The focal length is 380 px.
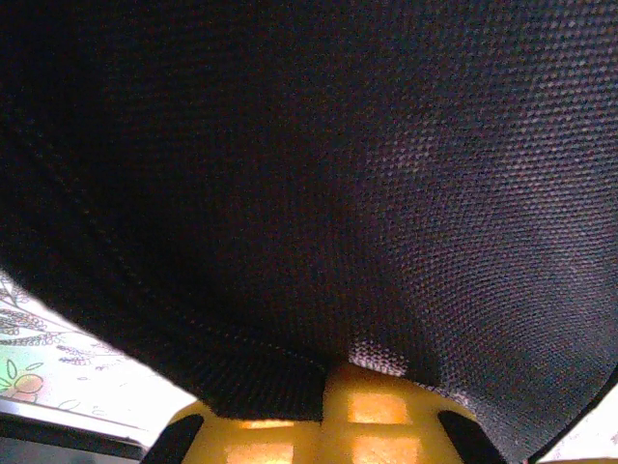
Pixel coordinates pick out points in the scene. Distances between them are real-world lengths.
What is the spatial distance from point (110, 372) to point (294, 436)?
0.17 m

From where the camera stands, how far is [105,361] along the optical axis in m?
0.18

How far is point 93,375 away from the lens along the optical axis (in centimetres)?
18.3

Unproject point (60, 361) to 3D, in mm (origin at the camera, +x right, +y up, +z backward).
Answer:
(-118, -60, -174)

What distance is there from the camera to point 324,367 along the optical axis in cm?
8.0

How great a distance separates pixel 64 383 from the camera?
0.18 metres

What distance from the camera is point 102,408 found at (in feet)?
0.62

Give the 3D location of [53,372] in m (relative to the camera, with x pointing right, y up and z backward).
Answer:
(-0.121, -0.066, -0.174)

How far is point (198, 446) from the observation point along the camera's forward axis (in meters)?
0.06

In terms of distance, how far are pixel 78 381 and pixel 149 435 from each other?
0.175 feet

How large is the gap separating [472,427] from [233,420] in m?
0.04

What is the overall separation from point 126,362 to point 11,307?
0.06m

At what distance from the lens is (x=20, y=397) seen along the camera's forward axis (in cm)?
17.2

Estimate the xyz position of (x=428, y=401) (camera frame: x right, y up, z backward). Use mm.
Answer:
(21, -30, -67)

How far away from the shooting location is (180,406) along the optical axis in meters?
0.21

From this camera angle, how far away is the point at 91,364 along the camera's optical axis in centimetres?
18.1
